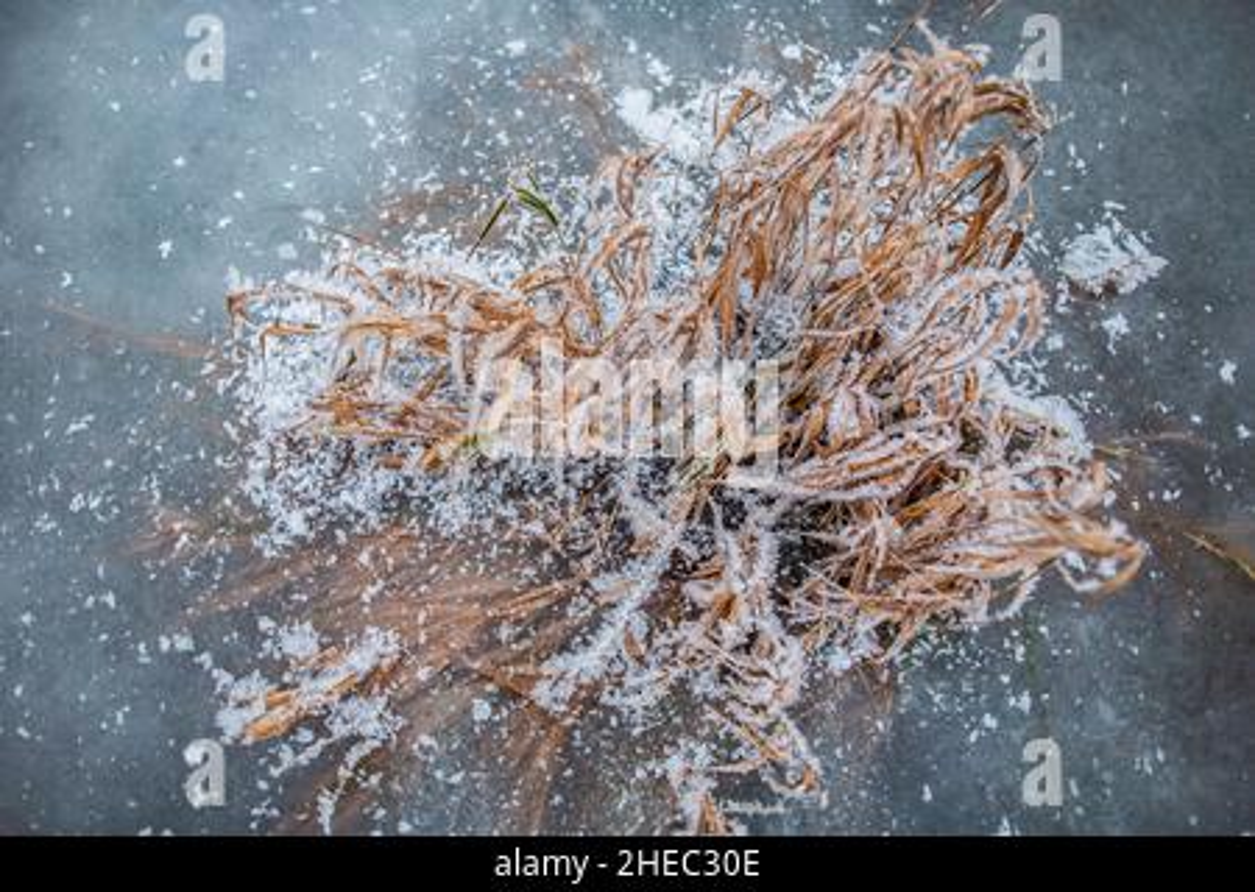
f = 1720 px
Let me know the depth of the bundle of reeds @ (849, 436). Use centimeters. 102.7 centimetres
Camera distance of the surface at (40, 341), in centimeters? 115.0 centimetres
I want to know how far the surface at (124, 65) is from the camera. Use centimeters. 121.4 centimetres
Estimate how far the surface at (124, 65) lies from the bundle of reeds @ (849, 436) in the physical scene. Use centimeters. 58.4 centimetres
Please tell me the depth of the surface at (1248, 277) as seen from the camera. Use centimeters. 118.3 centimetres
